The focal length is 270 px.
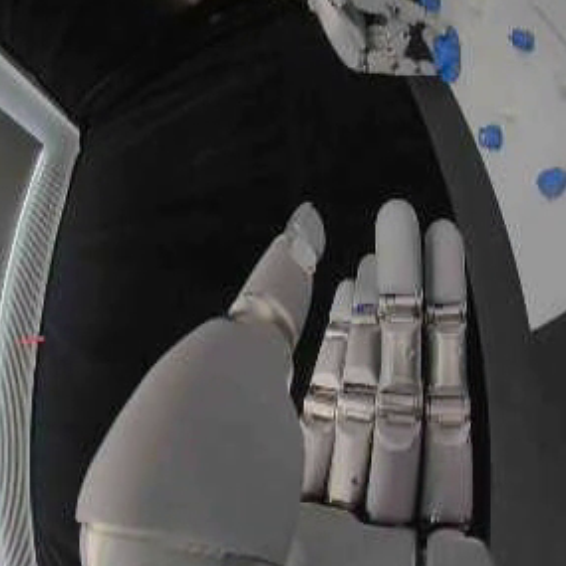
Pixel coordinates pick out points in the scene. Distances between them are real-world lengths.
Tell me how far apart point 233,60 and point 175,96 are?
299mm

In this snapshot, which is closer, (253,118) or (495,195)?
(495,195)

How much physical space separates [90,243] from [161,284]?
533 millimetres

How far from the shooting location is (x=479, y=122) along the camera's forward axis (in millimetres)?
253

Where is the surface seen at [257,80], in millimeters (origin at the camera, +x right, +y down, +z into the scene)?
(-97, -660, 1011)

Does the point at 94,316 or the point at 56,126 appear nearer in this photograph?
the point at 94,316

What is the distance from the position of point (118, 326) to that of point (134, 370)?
161 millimetres

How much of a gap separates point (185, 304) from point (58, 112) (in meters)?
1.441

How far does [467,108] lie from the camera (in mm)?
272

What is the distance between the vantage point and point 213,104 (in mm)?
1044

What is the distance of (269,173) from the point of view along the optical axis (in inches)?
33.11

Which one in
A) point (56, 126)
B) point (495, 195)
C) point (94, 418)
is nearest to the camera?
point (495, 195)

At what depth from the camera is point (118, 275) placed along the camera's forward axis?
3.008 ft

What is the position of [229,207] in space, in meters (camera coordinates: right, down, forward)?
(-0.167, -0.194, 0.848)

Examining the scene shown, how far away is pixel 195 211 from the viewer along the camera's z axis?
2.902ft

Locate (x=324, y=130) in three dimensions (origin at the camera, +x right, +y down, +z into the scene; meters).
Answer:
(0.129, -0.384, 0.810)

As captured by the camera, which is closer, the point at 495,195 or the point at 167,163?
the point at 495,195

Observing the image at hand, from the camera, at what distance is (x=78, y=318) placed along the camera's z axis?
3.058 feet

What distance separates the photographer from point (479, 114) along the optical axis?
250 millimetres

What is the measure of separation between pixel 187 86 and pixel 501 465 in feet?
4.884

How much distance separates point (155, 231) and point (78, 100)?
42.22 inches

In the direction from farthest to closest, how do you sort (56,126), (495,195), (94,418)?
(56,126), (94,418), (495,195)

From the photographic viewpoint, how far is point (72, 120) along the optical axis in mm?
1284
